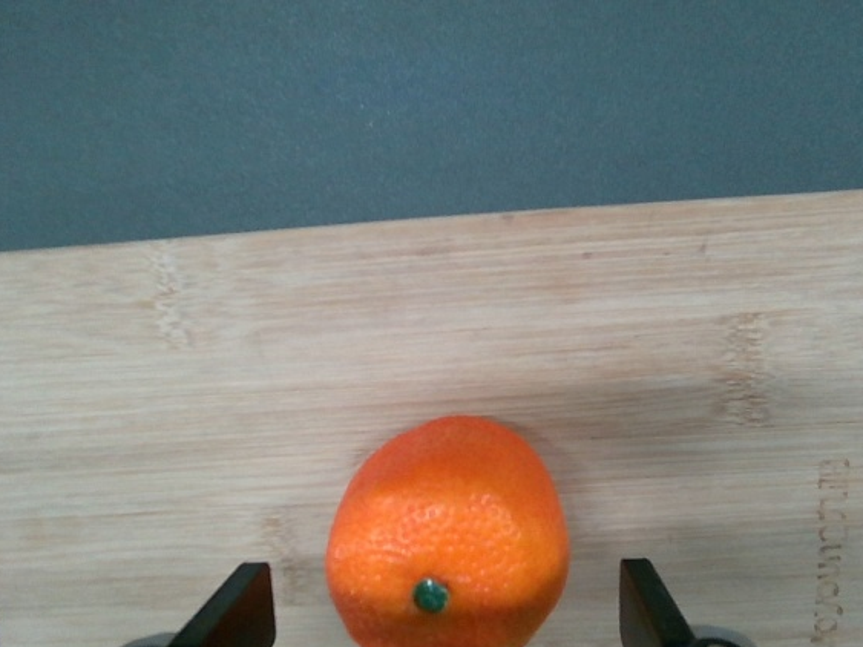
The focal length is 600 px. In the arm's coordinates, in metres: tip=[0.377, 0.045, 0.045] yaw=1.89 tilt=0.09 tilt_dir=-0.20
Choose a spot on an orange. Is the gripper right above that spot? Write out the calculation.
Orange: pixel (448, 555)
Where the gripper would land: (448, 599)
Error right in the picture ≈ 0.003 m
Error up in the picture ≈ 0.021 m
Picture right, in the arm's axes = (cos(yaw), sin(yaw)) = (cos(1.89), sin(1.89)) = (-0.314, 0.949)
Picture up, in the arm's axes = (-sin(yaw), cos(yaw)) = (-0.949, -0.314)
Move = error right × picture right + error up × picture up = 0.003 × (-0.314, 0.949) + 0.021 × (-0.949, -0.314) = (-0.021, -0.004) m
New position = tip + move = (0.377, 0.045) + (-0.021, -0.004) = (0.356, 0.041) m
Distance to move = √((-0.021)² + (-0.004)²) = 0.021 m
Lined up (within 0.02 m)? 0.021 ≥ 0.02, so no
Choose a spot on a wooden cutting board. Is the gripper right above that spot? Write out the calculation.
Wooden cutting board: pixel (704, 364)
Where the gripper would land: (448, 599)
Error right in the picture ≈ 0.080 m
Error up in the picture ≈ 0.059 m
Picture right, in the arm's axes = (cos(yaw), sin(yaw)) = (cos(1.89), sin(1.89)) = (-0.314, 0.949)
Picture up, in the arm's axes = (-sin(yaw), cos(yaw)) = (-0.949, -0.314)
Move = error right × picture right + error up × picture up = 0.080 × (-0.314, 0.949) + 0.059 × (-0.949, -0.314) = (-0.081, 0.057) m
New position = tip + move = (0.377, 0.045) + (-0.081, 0.057) = (0.296, 0.102) m
Distance to move = √((-0.081)² + 0.057²) = 0.099 m
Lined up (within 0.02 m)? 0.099 ≥ 0.02, so no
